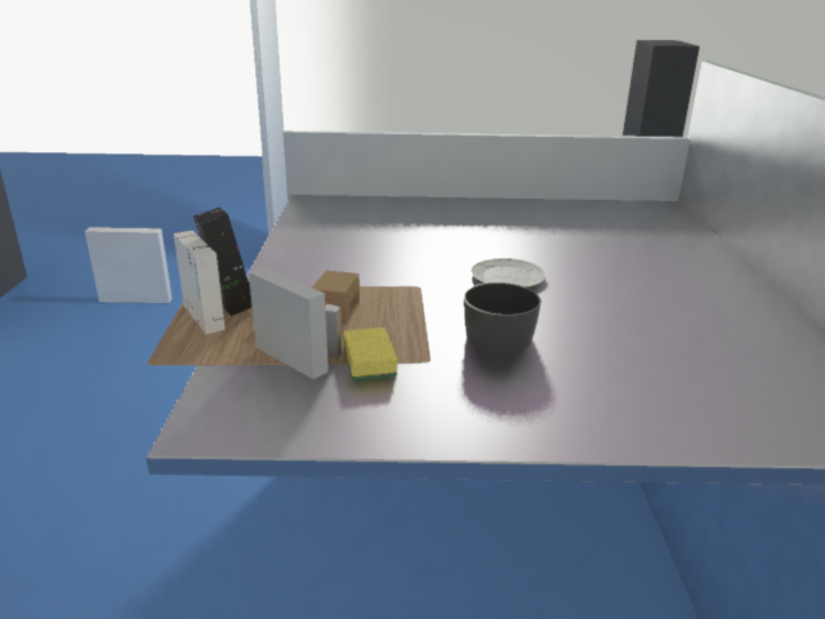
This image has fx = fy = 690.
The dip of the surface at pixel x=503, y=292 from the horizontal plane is 87°.
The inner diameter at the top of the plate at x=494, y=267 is 13.9 centimeters.
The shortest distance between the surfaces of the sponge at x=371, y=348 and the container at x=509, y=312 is 12.7 centimeters.
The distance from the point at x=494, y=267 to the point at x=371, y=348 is 44.7 centimeters.
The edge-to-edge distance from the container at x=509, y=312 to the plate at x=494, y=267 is 11.9 centimeters.
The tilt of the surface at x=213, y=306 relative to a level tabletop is 90°.
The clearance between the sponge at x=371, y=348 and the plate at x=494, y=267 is 28.5 centimeters.
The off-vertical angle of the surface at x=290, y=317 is 0°.
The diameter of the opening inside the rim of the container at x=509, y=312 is 11.7 centimeters.
